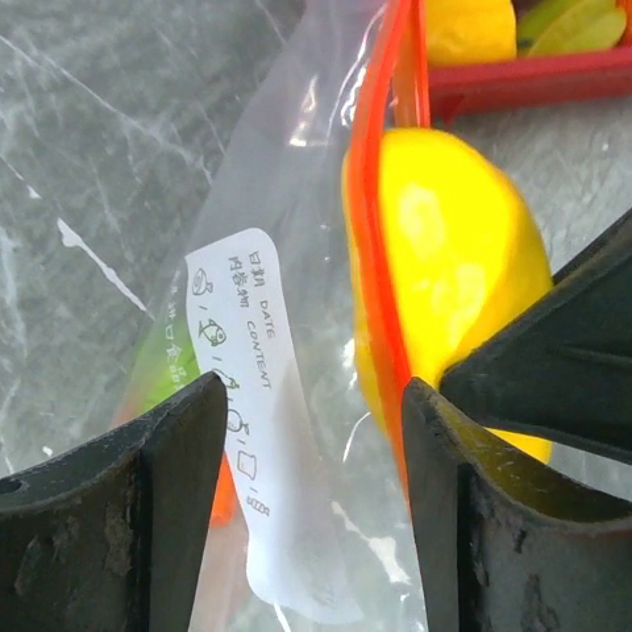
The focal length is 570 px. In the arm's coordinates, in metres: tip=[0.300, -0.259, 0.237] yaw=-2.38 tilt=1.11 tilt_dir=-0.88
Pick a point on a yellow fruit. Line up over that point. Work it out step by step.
Yellow fruit: pixel (465, 249)
Going straight down, the gripper lands at: (296, 399)
Gap right in the image ≈ 0.039 m
Gap up in the image ≈ 0.037 m
Image right, in the arm's axes = (cos(yaw), sin(yaw)) = (cos(-2.38), sin(-2.38)) = (-0.724, -0.690)
Image up, in the arm's axes = (-sin(yaw), cos(yaw)) = (0.690, -0.724)
Move = gap right × image right + gap up × image up = 0.039 × (-0.724, -0.690) + 0.037 × (0.690, -0.724) = (-0.003, -0.054) m
Target = tip + move = (0.300, -0.259) + (-0.003, -0.054) = (0.297, -0.313) m
Distance to move = √((-0.003)² + (-0.054)²) = 0.054 m
Lined up before the move (within 0.02 m)? 0.054 ≥ 0.02, so no
